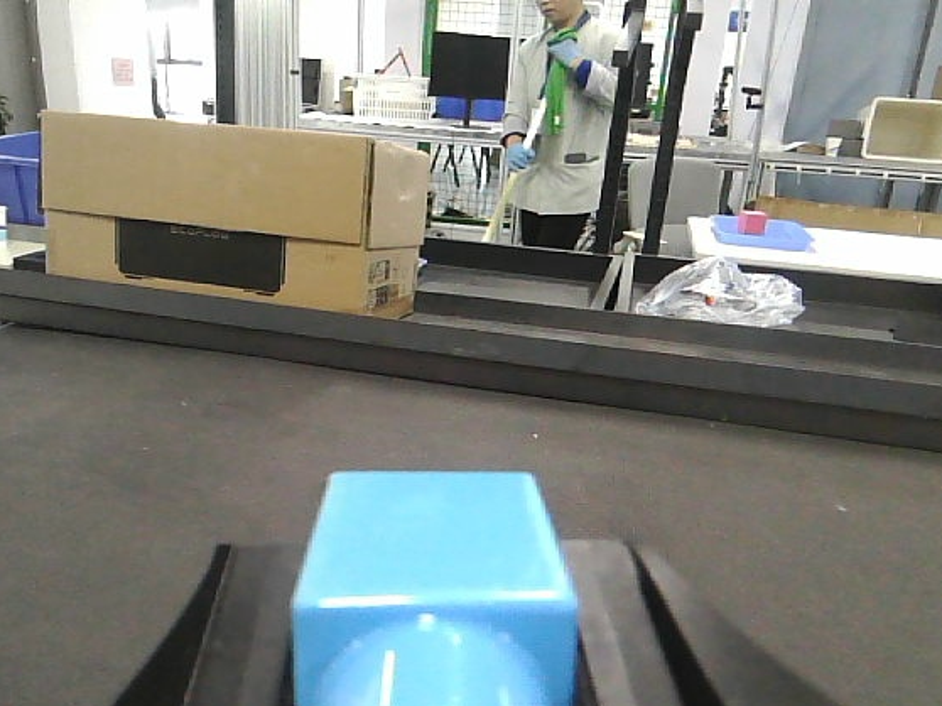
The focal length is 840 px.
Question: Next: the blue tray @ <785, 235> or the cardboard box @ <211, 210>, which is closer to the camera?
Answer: cardboard box

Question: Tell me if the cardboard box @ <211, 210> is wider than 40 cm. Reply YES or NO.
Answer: NO.

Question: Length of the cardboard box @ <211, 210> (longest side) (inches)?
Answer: 19.8

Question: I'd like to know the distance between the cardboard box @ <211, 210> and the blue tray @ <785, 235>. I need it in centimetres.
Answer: 157.6

